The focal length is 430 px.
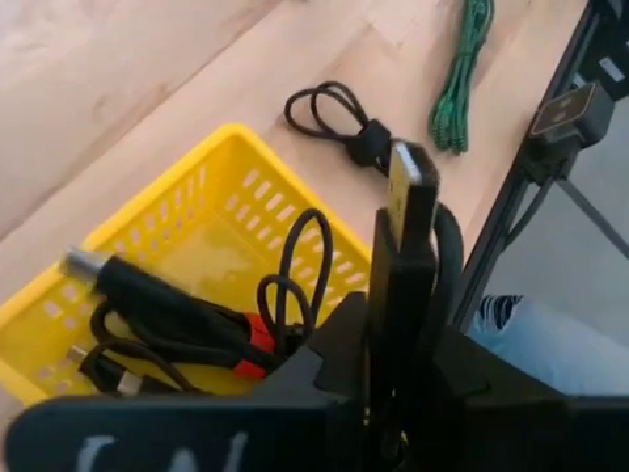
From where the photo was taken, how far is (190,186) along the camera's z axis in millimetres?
174

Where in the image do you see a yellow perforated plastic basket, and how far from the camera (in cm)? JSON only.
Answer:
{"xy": [188, 209], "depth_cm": 18.9}

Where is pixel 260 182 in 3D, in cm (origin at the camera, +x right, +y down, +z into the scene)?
(-2.3, -2.3, 18.5)

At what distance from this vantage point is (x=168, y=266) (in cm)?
20.2

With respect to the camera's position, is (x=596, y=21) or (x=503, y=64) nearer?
(x=503, y=64)

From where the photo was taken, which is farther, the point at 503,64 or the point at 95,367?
the point at 503,64

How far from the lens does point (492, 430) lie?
0.160ft

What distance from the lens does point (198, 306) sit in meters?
0.166

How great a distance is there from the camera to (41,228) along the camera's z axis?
7.43 inches

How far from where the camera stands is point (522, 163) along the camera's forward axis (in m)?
0.321

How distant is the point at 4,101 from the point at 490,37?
0.347 metres

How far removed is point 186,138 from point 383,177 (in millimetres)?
120

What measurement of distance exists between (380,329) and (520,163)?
0.299 m

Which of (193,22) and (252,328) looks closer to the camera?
(252,328)

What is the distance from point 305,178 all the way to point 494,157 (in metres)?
0.163

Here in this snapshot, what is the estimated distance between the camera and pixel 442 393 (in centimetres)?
6.4

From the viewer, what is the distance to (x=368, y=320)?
0.278 feet

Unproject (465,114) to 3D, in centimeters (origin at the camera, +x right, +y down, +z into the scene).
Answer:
(10.9, -8.7, 29.9)
